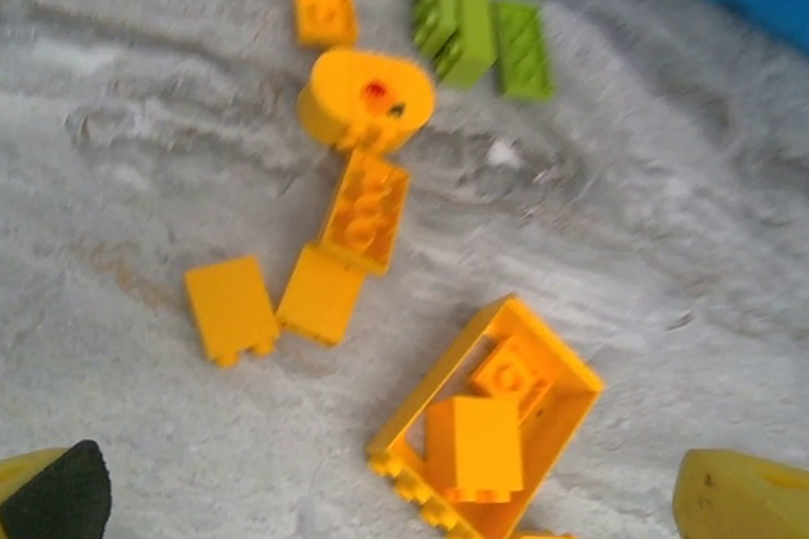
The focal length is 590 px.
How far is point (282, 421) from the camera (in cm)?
26.0
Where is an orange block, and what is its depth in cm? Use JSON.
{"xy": [471, 431], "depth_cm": 25.4}
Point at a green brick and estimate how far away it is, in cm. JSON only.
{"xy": [522, 62], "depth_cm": 35.2}
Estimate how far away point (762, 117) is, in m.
0.441
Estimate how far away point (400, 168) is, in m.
0.317
